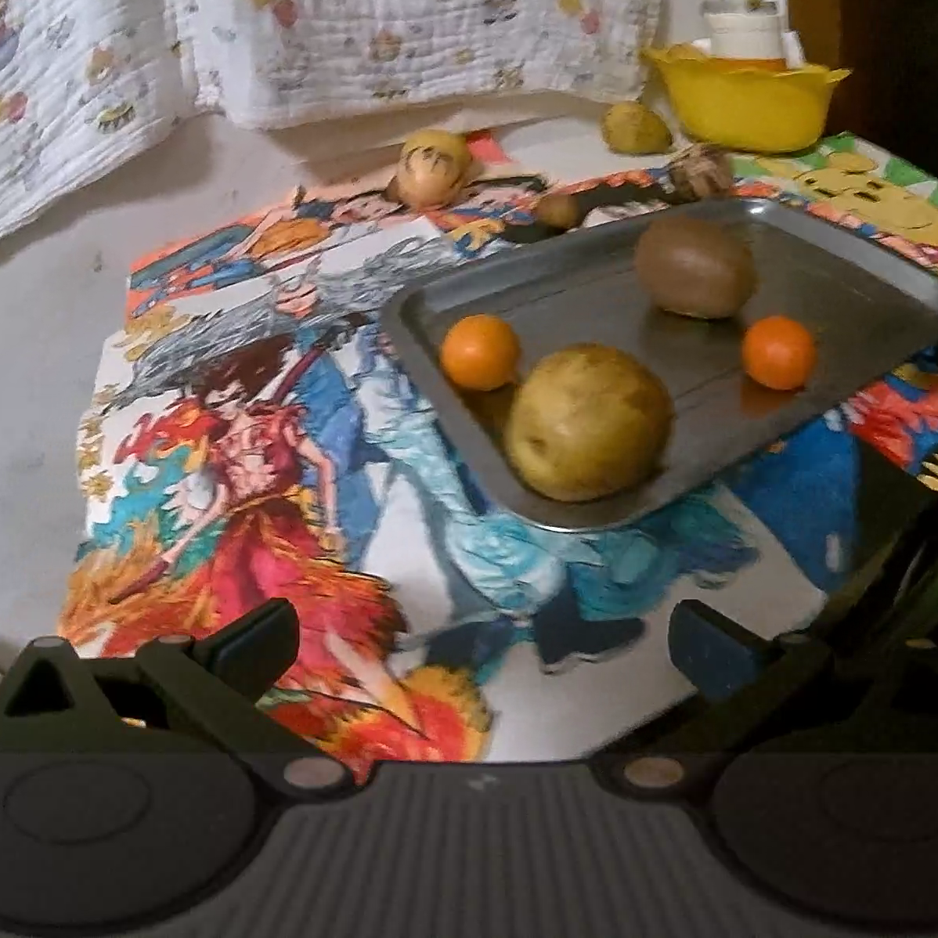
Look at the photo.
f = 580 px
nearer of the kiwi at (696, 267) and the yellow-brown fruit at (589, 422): the yellow-brown fruit
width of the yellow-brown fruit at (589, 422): 5 cm
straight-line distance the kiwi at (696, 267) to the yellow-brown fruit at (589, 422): 13 cm
